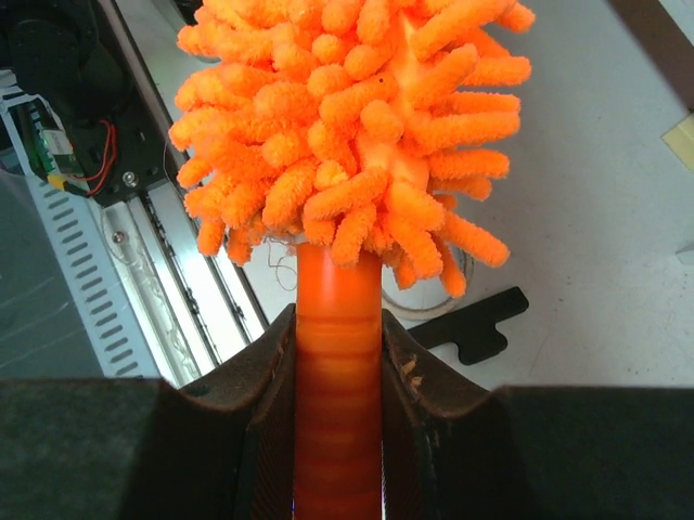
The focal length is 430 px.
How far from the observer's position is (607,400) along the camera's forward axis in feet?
0.111

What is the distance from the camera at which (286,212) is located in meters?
0.098

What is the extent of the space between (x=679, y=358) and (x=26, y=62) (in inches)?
20.51

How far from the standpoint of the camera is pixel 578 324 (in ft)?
1.139

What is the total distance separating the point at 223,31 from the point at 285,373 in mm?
83

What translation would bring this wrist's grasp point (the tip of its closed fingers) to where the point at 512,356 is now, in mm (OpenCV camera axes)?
(135, 57, 193)

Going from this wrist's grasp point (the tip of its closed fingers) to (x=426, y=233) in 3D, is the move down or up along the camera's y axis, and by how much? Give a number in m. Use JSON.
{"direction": "up", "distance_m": 0.025}

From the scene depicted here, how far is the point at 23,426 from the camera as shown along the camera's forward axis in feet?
0.106

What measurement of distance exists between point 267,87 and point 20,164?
0.383 metres

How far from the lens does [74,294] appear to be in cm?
34.8

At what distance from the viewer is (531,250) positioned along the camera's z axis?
0.357 m

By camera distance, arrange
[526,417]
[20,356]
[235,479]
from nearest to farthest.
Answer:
[526,417]
[235,479]
[20,356]

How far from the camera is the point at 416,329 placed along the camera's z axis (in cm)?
33.9

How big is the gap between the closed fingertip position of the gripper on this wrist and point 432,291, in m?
0.214

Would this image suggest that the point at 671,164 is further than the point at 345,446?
Yes

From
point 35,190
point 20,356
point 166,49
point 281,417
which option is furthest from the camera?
point 166,49

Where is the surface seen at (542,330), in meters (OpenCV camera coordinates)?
(0.159, 0.054, 0.346)

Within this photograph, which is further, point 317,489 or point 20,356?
point 20,356

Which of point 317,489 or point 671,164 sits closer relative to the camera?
point 317,489

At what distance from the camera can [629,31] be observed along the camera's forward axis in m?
0.392

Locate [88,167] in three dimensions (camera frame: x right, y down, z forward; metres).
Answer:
(-0.215, -0.081, 0.356)

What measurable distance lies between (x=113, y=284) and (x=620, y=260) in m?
0.421

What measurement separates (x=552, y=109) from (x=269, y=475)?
0.403 m

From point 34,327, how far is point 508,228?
0.396 metres

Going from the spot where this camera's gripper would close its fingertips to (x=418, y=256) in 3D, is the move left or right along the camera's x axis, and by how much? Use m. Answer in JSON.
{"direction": "right", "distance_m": 0.019}

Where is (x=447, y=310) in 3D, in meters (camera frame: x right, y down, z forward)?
(0.081, 0.036, 0.341)

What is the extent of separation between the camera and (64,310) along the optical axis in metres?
0.345
